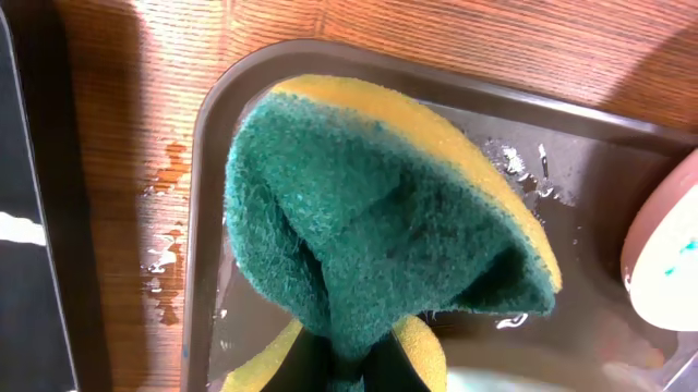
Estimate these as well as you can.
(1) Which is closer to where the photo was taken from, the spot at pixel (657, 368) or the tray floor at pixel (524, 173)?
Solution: Should be the tray floor at pixel (524, 173).
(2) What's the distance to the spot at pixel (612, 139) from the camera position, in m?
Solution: Somewhere near 0.190 metres.
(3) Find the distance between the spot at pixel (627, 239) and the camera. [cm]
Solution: I'd say 20.9 centimetres.
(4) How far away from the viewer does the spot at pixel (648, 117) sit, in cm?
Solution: 19.0 centimetres from the camera.
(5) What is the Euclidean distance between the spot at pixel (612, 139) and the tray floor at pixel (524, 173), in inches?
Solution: Approximately 2.0 inches.
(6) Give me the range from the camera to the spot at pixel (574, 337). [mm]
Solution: Roughly 257 millimetres.
